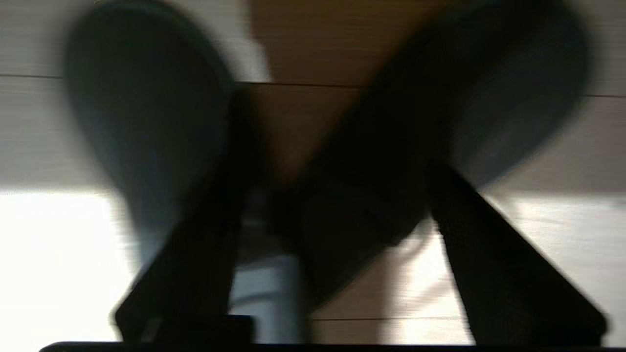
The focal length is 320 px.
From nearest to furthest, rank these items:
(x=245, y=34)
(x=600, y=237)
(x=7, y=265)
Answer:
(x=245, y=34) → (x=7, y=265) → (x=600, y=237)

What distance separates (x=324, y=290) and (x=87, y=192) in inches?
6.97

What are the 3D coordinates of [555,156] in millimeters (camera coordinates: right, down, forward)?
(183, -15, 239)

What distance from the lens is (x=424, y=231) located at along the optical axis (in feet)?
0.799

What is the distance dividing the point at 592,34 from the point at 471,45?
0.279ft

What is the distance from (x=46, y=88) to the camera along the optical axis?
6.95 inches

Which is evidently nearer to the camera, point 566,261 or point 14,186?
point 14,186

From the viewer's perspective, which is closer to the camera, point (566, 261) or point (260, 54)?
point (260, 54)

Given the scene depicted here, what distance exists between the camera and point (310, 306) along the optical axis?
0.247m

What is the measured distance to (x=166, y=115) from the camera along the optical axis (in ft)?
0.622

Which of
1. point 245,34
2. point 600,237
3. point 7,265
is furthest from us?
point 600,237

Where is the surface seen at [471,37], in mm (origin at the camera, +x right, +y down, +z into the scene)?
(96, -86, 193)

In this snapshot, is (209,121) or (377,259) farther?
(377,259)

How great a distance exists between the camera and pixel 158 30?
175 mm

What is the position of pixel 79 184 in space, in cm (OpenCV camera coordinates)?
(-15.0, 0.5, 19.8)

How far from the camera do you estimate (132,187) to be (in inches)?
7.99

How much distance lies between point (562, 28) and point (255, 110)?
7.94 inches

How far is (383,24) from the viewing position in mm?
190

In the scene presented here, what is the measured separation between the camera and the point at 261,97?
199 mm

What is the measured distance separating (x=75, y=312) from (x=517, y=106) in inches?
13.80

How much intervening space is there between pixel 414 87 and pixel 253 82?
10.1cm

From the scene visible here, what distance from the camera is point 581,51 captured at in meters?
0.207

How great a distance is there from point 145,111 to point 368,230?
0.542 ft
